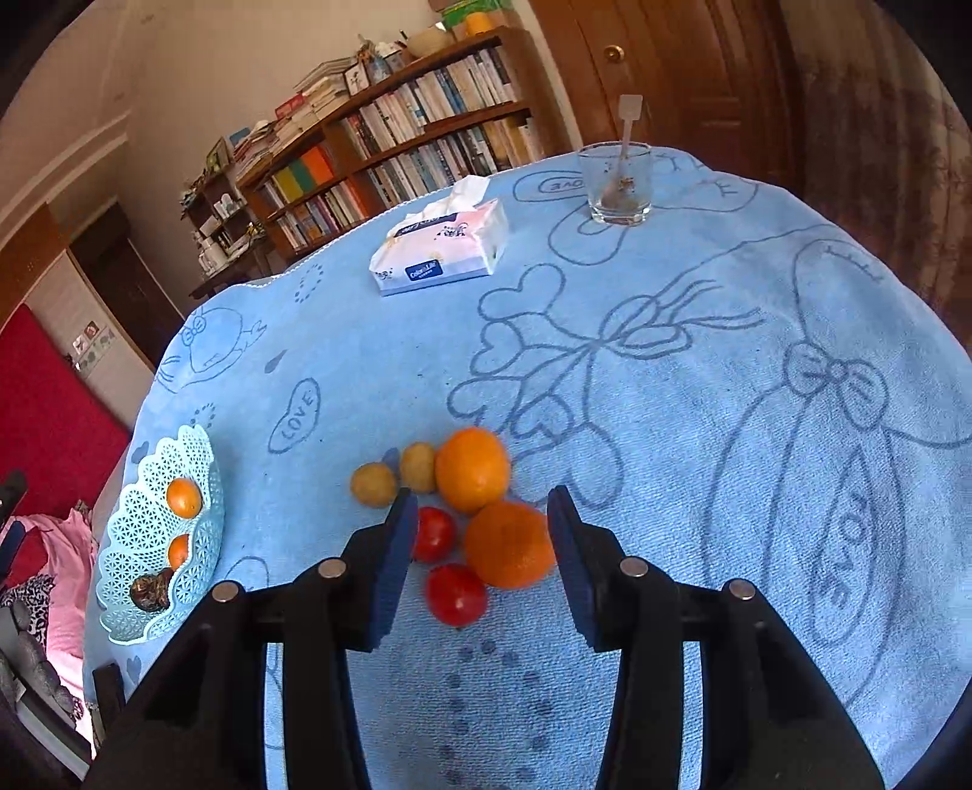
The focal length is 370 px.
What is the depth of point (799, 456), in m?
0.133
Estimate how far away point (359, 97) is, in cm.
97.5
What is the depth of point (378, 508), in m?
0.209
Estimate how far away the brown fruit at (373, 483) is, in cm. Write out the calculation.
Actual size ≈ 2.6 cm
Opposite edges: (373, 462), (373, 507)
Size in the image = 507 - 462 = 45 px
Depth = focal length × actual size / size in the image = 370 × 2.6 / 45 = 21.4 cm
